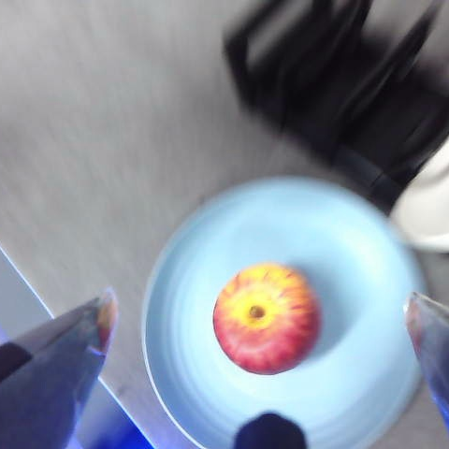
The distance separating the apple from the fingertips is 11.6 cm.
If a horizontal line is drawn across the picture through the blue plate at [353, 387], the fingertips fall above it.
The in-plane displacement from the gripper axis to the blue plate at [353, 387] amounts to 6.1 cm right and 13.7 cm down.
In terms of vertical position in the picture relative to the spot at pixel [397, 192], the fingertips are further down.
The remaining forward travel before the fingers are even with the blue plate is 11.4 cm.
